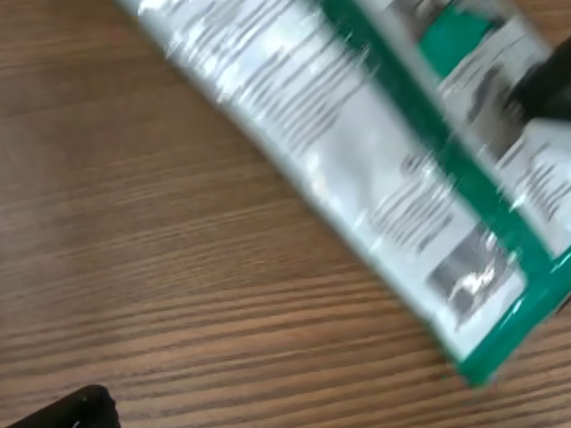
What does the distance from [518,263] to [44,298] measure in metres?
0.224

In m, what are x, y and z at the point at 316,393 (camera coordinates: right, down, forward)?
(0.016, 0.087, 0.252)

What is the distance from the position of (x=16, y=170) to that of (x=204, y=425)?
0.148m

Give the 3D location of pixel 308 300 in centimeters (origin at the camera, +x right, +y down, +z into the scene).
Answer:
(1.2, 4.2, 25.5)

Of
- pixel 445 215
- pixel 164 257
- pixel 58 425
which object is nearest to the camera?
pixel 58 425

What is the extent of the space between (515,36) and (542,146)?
0.056 metres

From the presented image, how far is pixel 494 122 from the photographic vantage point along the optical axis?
9.35 inches

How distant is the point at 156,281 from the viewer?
0.258 m

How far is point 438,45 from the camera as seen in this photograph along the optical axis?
0.239 meters

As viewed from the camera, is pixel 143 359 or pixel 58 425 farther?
pixel 143 359

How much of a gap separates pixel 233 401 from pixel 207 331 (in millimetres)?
36

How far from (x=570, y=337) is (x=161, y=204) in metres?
0.217

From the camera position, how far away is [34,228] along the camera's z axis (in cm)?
26.1

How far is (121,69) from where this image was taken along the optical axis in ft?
0.875

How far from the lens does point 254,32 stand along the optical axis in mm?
239

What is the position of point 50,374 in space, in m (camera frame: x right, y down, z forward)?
(-0.106, 0.074, 0.256)

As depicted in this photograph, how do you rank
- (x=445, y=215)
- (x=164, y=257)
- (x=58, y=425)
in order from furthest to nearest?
(x=164, y=257), (x=445, y=215), (x=58, y=425)

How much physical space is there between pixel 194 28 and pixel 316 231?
0.108 metres

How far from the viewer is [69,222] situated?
26.1 centimetres

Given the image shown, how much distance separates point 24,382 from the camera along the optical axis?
0.839ft

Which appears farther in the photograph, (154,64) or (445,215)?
(154,64)

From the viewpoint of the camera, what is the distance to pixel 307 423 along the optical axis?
251mm

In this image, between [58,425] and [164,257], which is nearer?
[58,425]
